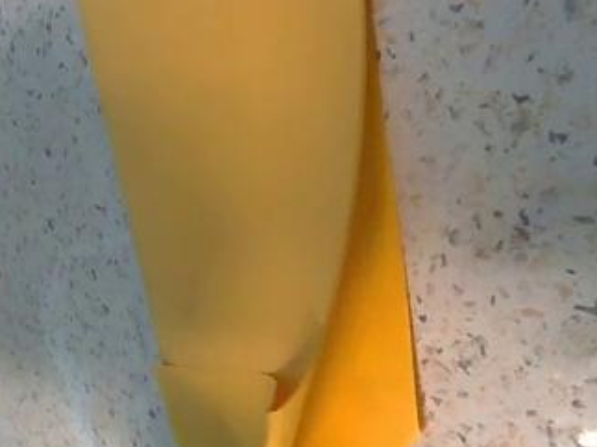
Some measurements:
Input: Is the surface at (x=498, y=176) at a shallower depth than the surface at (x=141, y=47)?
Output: yes
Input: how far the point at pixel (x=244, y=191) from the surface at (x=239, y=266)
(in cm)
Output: 2.0 centimeters
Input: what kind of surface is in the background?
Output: a pale, speckled surface
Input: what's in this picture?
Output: a folded, yellow-orange sheet of some material with a torn or cut edge near the bottom, lying on a light surface with dark and tan flecks.
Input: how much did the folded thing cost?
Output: i can't tell what it cost from a photo.
